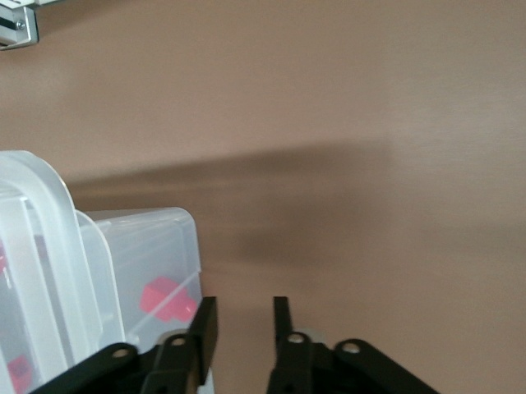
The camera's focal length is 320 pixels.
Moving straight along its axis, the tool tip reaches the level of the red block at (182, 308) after 0.157 meters.
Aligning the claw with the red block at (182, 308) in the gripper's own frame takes 0.073 meters to the left and 0.073 meters down.
